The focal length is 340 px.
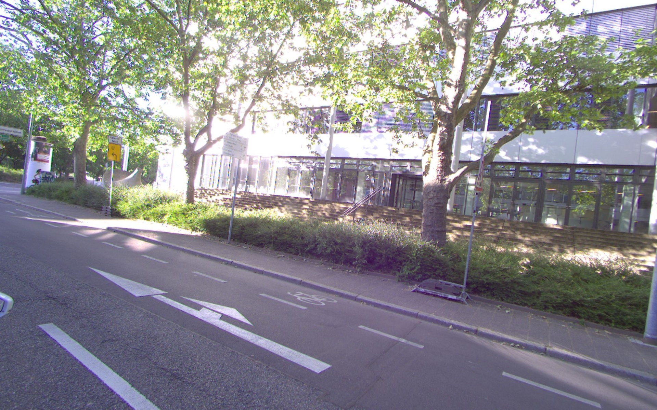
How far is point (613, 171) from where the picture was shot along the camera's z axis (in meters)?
20.1

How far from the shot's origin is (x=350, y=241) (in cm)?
943

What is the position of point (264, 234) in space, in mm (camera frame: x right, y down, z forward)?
(-2091, 639, 10800)

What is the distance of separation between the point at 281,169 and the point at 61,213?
16.2 m

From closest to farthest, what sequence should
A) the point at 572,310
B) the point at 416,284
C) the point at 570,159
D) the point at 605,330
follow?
the point at 605,330
the point at 572,310
the point at 416,284
the point at 570,159

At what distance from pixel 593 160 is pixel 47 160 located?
36.8 metres

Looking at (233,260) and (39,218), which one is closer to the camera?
(233,260)

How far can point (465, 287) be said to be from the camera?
714 cm

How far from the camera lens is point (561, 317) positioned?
6.56 metres

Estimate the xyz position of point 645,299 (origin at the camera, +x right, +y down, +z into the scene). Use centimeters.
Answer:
(602, 157, 644)

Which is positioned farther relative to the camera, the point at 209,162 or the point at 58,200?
the point at 209,162

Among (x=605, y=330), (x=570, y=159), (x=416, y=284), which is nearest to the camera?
(x=605, y=330)

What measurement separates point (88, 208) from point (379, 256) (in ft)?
52.4

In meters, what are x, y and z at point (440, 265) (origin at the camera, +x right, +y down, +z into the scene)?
(2.59, 1.18, 7.95)

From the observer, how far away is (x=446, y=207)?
8644 millimetres

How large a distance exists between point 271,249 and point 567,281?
7.70m

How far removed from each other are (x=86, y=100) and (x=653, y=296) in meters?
24.6

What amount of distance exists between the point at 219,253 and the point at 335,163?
22.2m

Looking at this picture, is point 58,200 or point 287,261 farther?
point 58,200

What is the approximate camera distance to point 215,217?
12484mm

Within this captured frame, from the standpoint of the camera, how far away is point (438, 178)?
8.64 metres

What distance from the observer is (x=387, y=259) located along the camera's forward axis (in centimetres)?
858

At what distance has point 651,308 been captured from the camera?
588 centimetres
